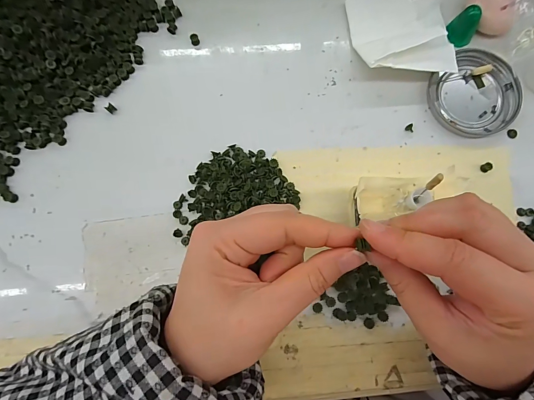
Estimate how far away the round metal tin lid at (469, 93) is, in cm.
27.2
